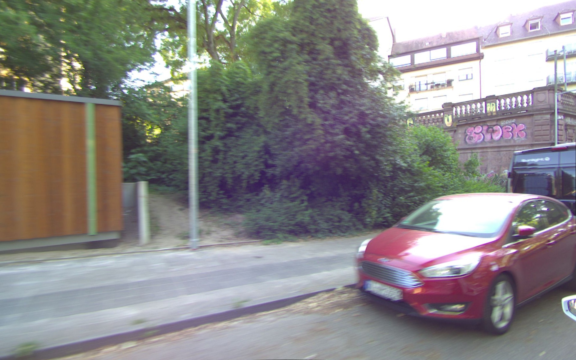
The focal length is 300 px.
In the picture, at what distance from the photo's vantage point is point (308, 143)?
770 cm

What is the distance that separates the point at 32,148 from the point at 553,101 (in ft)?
86.2

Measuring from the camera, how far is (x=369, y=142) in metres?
8.95

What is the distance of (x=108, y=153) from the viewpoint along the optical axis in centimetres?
638

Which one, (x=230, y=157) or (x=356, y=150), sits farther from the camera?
(x=230, y=157)

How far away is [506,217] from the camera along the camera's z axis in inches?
147

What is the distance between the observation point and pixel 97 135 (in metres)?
6.24

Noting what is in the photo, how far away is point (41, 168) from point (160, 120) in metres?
7.08

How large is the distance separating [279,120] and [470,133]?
17.2 meters

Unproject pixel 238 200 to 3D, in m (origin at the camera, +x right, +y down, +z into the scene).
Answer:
(-1.60, 0.55, 9.19)

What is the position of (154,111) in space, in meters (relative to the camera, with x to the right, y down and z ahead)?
(-5.74, -2.88, 12.50)

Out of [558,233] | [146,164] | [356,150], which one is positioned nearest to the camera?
[558,233]

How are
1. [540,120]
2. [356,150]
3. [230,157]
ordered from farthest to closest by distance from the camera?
[540,120], [230,157], [356,150]

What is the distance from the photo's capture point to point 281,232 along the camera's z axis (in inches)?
312

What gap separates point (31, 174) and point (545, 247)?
8690 millimetres

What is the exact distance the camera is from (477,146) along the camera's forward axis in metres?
20.9

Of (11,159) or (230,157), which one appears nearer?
(11,159)

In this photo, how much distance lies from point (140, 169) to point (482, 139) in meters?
21.6

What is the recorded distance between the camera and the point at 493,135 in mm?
20537

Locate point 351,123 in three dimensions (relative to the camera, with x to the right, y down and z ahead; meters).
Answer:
(1.76, -1.64, 8.52)

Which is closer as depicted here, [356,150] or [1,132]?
[1,132]

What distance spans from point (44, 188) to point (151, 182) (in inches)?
229

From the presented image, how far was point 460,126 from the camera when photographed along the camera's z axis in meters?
21.3
